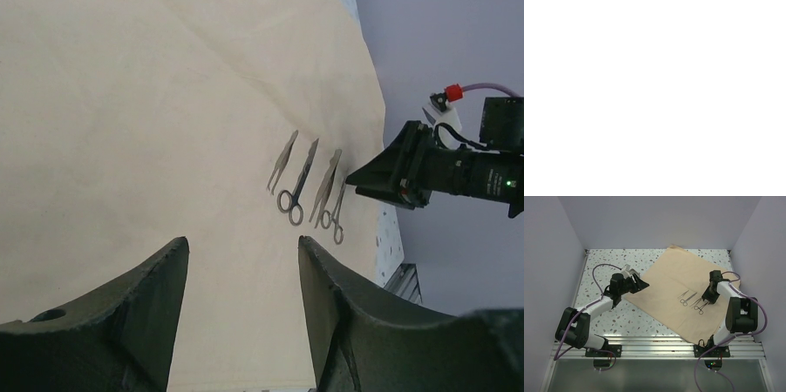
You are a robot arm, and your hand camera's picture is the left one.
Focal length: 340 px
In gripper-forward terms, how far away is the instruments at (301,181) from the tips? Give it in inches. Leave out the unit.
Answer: 8.6
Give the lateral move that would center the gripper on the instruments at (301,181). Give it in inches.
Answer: right 2.3
